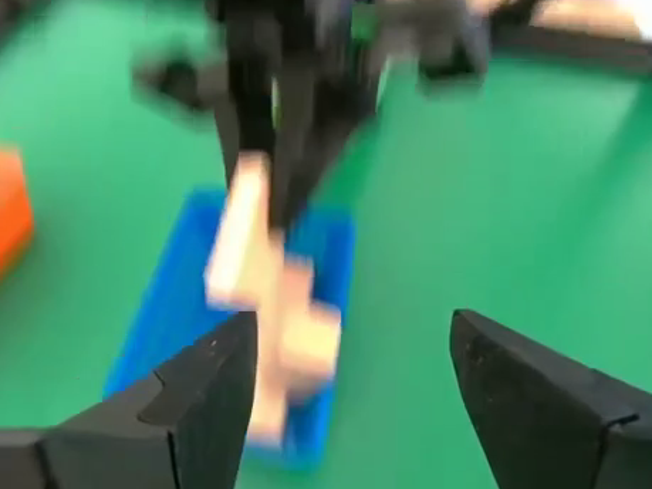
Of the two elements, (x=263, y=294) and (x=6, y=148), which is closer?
(x=263, y=294)

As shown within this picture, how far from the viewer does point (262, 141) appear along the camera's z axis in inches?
9.45

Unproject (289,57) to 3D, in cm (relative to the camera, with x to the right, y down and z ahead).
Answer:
(-1.7, -8.6, 21.4)

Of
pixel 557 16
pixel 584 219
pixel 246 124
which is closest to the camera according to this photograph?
pixel 246 124

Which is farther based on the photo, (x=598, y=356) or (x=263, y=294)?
(x=598, y=356)

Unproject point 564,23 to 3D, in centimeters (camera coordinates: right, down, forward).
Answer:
(28.4, -26.4, 55.9)

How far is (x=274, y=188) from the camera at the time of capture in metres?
0.22

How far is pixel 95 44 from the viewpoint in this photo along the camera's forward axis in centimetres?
50.6

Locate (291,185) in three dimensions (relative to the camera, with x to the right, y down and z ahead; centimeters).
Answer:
(-1.6, -2.8, 21.8)

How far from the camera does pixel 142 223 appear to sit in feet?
1.21

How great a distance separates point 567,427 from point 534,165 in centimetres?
41.5

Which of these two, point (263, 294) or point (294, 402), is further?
point (294, 402)

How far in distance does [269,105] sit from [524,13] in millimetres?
385

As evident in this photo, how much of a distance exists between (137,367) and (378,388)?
151 millimetres

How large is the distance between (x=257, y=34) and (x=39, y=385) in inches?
10.01

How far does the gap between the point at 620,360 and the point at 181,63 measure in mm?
345

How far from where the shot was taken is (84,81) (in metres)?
0.47

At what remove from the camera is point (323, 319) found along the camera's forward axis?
9.77 inches

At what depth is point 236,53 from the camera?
22.8cm

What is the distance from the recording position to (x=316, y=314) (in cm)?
24.9

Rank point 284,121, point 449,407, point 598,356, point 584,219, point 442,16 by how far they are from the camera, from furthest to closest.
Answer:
point 584,219, point 598,356, point 449,407, point 284,121, point 442,16

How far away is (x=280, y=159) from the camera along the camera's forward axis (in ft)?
0.71

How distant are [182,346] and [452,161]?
287mm
